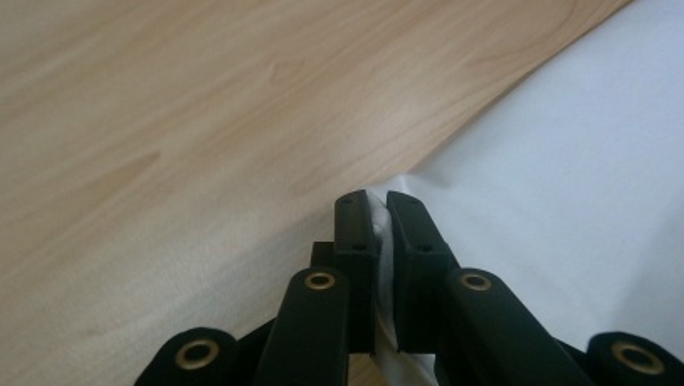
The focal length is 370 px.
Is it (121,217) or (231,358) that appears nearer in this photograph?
(231,358)

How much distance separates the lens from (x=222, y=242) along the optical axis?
5.72 inches

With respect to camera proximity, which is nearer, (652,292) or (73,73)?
(652,292)

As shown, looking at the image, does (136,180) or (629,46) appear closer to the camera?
(136,180)

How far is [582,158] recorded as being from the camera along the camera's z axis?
0.574 feet

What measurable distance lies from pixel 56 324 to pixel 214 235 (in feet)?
0.20

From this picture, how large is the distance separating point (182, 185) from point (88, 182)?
0.04 meters

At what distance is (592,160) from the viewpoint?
0.17m

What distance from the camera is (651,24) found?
0.21 meters

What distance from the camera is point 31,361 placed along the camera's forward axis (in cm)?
12.4

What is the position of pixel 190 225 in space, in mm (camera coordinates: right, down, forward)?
(-62, 13, 148)

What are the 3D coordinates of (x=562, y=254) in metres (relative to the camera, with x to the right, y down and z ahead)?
(0.093, 0.026, 0.153)

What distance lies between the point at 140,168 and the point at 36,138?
0.05 m

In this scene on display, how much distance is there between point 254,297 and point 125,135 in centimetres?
9.7

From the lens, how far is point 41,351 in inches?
4.94

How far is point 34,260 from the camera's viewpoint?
0.14 m

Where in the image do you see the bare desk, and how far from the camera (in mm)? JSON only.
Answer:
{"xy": [152, 116], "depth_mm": 169}

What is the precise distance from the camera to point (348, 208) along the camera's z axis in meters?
0.10

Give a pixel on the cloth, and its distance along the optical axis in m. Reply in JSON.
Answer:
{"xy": [572, 183], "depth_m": 0.170}
